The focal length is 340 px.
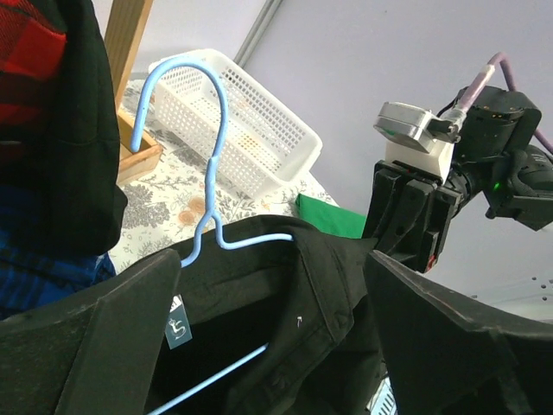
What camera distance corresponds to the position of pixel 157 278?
118 millimetres

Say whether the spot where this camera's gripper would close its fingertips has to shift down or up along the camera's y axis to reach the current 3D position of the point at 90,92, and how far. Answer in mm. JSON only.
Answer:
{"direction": "up", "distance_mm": 87}

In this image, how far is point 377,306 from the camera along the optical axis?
126 mm

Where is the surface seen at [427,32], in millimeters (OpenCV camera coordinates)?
(319, -386, 714)

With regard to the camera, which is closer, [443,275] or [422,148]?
[422,148]

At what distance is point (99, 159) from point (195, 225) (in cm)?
36.9

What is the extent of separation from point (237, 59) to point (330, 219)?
56.3cm

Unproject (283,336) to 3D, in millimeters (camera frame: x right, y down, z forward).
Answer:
(4, 94, 252)

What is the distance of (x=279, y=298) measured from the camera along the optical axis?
0.824 ft

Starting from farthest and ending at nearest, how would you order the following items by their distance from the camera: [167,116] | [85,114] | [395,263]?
[167,116] > [85,114] > [395,263]

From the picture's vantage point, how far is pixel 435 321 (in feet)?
0.263

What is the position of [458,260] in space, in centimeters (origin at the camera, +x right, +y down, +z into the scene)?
(44.9, 12.2, 83.4)

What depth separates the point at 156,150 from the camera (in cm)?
56.3

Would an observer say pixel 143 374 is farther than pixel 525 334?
Yes

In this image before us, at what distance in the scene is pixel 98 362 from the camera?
0.079 m

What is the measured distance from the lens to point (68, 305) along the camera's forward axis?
0.082 meters

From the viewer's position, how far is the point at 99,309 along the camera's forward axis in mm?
80

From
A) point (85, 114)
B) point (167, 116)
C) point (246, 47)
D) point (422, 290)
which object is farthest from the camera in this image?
point (246, 47)

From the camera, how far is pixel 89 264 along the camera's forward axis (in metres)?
0.306

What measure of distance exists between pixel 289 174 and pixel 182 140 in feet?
0.801

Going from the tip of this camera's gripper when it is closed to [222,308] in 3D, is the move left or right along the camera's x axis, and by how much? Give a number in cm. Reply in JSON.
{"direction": "left", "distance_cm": 3.6}

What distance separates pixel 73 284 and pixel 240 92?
0.628 meters

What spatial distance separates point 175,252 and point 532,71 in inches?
30.86

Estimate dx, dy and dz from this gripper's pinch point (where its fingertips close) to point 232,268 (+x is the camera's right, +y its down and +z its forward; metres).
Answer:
(-0.029, 0.021, 0.087)

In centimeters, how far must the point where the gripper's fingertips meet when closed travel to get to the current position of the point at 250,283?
9.8

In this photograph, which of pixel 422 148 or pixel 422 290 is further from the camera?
pixel 422 148

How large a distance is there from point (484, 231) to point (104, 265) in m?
0.787
